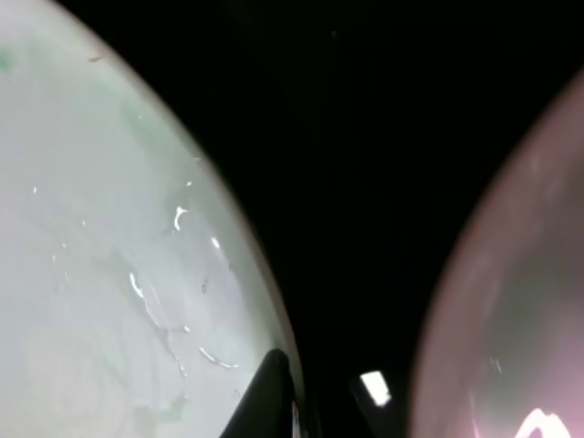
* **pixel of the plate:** (29, 249)
